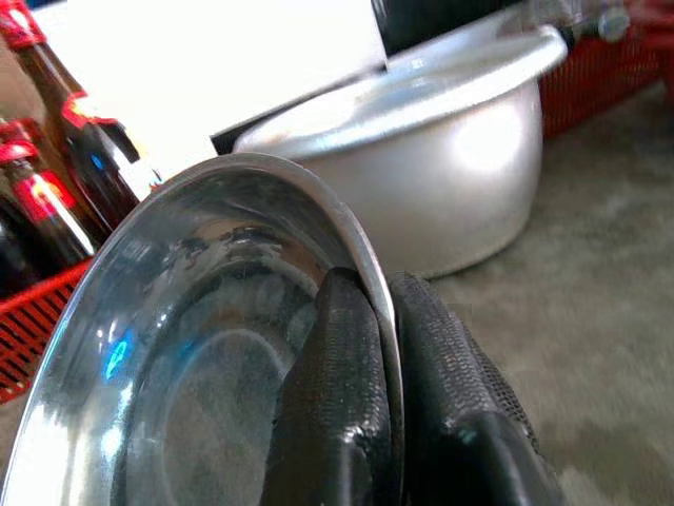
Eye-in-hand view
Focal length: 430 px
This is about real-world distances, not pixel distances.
From the point at x=234, y=179 to the point at x=225, y=427 it is 8.1 cm.
From the lens, the point at x=271, y=299 is about 14.9 cm away.
The distance between the lens and the point at x=234, y=179 is 13.4 cm.
